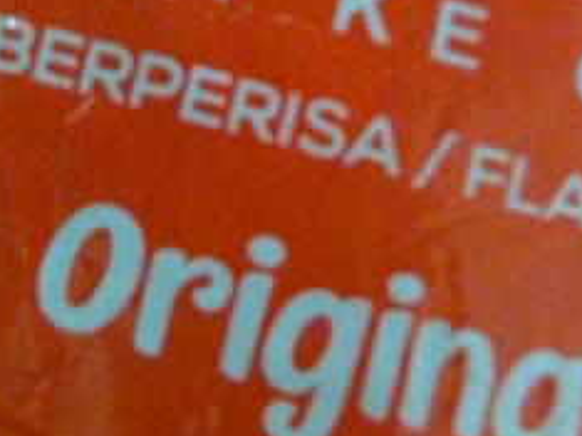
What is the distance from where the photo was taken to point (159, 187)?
0.056m

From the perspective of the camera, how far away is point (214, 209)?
5.7cm

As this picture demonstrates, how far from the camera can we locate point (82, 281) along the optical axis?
2.17 inches

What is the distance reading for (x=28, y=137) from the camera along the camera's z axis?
0.055 meters

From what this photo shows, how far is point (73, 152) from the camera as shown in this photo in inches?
2.19

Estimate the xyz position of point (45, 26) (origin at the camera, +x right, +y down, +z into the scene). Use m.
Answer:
(-0.018, -0.014, 0.056)

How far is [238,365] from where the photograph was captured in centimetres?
5.6

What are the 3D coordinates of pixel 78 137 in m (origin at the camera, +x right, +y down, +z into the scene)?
(-0.015, -0.006, 0.056)

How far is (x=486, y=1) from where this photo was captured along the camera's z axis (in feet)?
0.209

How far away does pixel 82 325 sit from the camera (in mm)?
55

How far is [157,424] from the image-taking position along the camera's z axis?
2.16 inches
